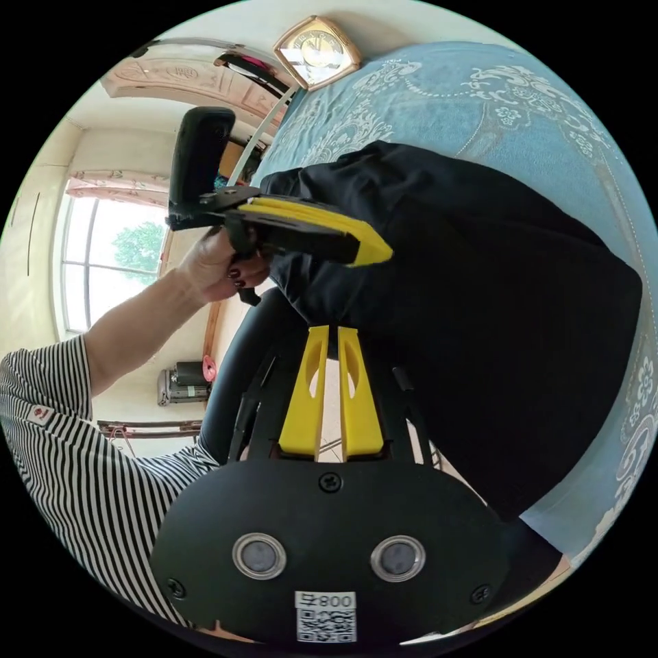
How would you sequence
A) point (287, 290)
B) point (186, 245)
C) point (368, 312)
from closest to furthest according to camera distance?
point (368, 312)
point (287, 290)
point (186, 245)

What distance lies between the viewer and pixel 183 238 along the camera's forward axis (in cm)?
216.7

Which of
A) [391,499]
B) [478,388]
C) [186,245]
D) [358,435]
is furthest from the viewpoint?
[186,245]

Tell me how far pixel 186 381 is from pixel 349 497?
13.384 ft

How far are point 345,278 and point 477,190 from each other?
186 millimetres

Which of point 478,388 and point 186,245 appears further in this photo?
point 186,245

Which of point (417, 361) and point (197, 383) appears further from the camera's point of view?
point (197, 383)

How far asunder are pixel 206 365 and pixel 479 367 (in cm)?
382.3

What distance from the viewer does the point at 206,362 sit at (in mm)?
3056

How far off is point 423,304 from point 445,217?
0.096m

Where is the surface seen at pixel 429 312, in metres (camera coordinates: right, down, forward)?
(0.088, -0.021, 0.163)

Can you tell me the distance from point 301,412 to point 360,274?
191 mm

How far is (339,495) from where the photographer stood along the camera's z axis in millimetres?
41

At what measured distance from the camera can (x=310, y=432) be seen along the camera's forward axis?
0.208 ft

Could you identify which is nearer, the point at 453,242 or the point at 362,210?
the point at 453,242

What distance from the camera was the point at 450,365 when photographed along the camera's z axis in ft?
0.471

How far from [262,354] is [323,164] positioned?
0.359 metres

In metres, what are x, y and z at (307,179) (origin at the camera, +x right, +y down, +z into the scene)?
(-0.051, -0.310, 0.310)

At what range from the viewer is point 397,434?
0.063 m

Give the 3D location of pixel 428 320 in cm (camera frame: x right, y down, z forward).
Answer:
(8.7, -1.4, 16.3)

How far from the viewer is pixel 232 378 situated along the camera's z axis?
291mm

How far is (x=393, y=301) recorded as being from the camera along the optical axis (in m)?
0.191

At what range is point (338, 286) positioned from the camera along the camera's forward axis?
24.5cm
